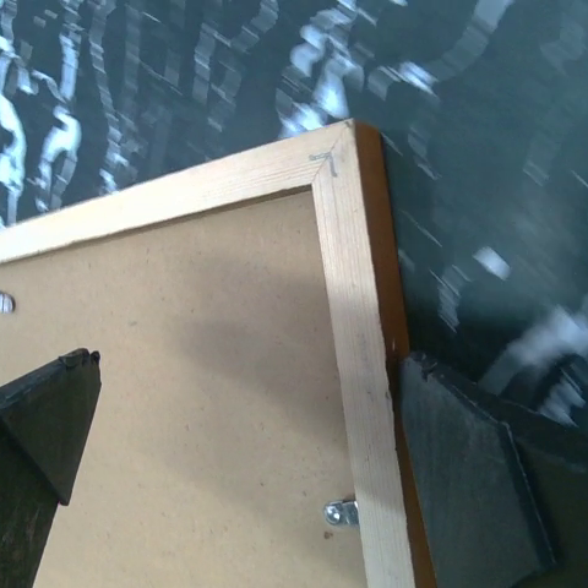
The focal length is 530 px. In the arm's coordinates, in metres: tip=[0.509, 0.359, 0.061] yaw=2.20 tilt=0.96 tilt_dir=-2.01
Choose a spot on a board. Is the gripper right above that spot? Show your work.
Board: at (214, 275)
Going straight down, the gripper lands at: (293, 349)
Offset right in the picture ≈ -0.031 m
Offset up in the picture ≈ 0.024 m
Picture right, in the arm's axes = (cos(yaw), sin(yaw)) = (cos(2.20), sin(2.20)) = (-0.589, 0.808)
Picture up, in the arm's axes = (-sin(yaw), cos(yaw)) = (-0.808, -0.589)
Move = offset right × picture right + offset up × picture up = -0.031 × (-0.589, 0.808) + 0.024 × (-0.808, -0.589) = (-0.001, -0.039) m
Goal = tip + move = (0.509, 0.359) + (-0.001, -0.039) = (0.508, 0.320) m
Length of the move = √((-0.001)² + (-0.039)²) = 0.039 m
Lined up (within 0.02 m)? 0.039 ≥ 0.02, so no
